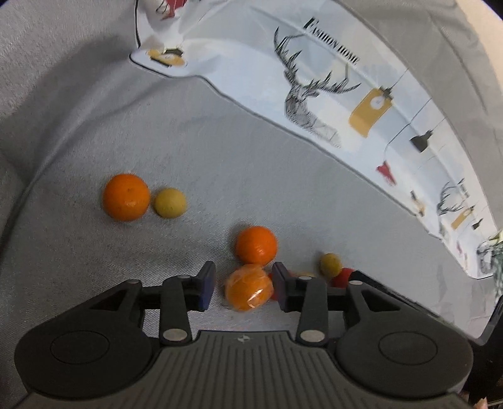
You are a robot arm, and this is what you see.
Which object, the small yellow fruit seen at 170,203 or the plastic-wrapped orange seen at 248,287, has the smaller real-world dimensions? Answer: small yellow fruit
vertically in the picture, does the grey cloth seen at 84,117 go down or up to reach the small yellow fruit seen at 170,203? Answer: down
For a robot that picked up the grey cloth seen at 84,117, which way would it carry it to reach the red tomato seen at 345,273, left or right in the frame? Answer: right
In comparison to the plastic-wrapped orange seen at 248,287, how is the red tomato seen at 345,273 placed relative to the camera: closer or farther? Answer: farther
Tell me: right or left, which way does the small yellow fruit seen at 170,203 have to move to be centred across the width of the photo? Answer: right
